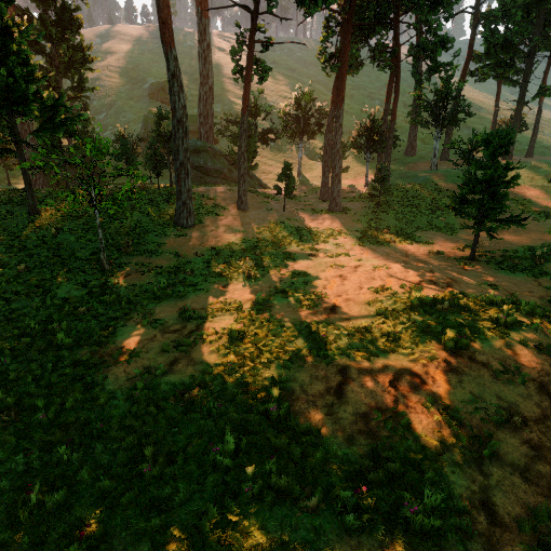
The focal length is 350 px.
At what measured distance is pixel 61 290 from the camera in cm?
1292

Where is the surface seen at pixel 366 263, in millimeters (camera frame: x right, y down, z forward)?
(4232, -554, 16540)

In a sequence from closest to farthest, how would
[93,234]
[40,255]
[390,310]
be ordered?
[390,310]
[40,255]
[93,234]

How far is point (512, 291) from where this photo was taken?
44.6 ft

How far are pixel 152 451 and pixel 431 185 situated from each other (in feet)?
117

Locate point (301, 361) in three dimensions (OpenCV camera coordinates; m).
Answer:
(0.62, 2.11, 8.43)

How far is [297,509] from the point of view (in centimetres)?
506

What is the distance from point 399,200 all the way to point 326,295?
71.2ft

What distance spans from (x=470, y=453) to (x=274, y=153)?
46.5 metres

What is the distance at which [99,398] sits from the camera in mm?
7399

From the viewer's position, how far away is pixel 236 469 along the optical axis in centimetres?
557

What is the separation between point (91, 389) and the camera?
769cm

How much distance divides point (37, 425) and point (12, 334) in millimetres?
5235

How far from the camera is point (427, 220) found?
27.6 meters

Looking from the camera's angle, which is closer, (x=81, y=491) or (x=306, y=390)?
(x=81, y=491)

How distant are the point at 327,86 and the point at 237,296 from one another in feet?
219

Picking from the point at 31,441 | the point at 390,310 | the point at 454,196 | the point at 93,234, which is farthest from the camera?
the point at 454,196

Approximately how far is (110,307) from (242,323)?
5.28 meters

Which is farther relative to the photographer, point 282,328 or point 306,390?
point 282,328

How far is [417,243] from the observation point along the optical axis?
22.1 metres

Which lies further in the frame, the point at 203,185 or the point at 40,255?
the point at 203,185

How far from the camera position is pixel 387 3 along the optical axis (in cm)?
2632

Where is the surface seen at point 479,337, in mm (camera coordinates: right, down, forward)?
(5350, 1661, 9423)
